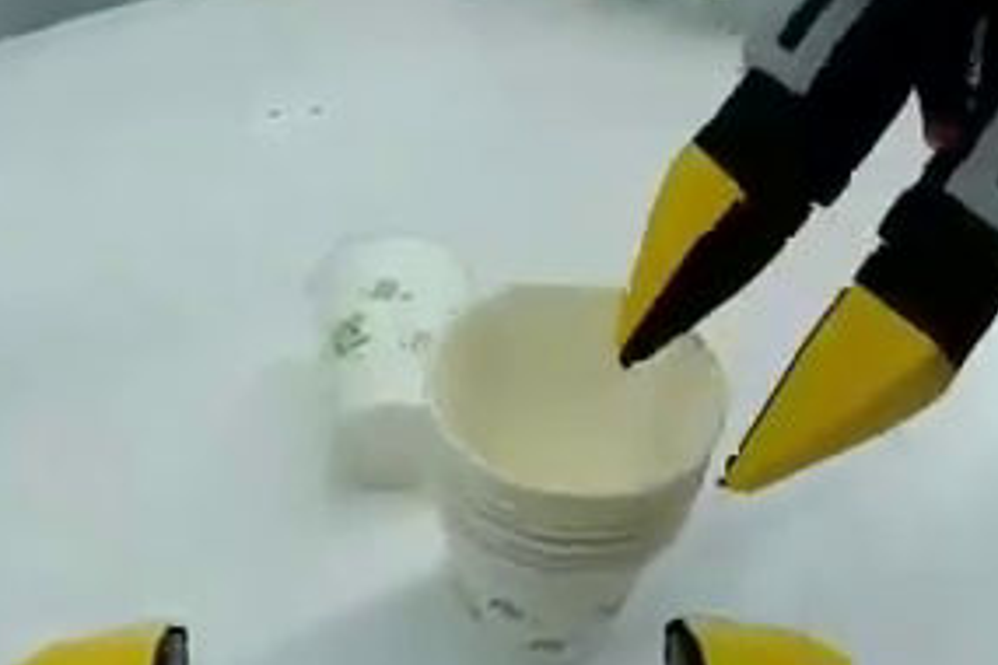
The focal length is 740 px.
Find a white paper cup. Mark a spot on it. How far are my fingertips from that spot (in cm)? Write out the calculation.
Where the fingertips would meet: pixel (406, 570), depth: about 12.4 cm
White paper cup: pixel (390, 288), depth: about 28.6 cm
Forward = object depth - fingertip depth = 28.6 - 12.4 = 16.2 cm
Right of the fingertips: about -0.9 cm
Down from the fingertips: about -4.9 cm
Straight-line distance = sqrt(forward^2 + right^2 + down^2) = sqrt(16.2^2 + (-0.9)^2 + (-4.9)^2) = 16.9 cm
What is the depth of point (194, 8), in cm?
90.7
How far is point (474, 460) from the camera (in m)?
0.157
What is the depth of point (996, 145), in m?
0.100
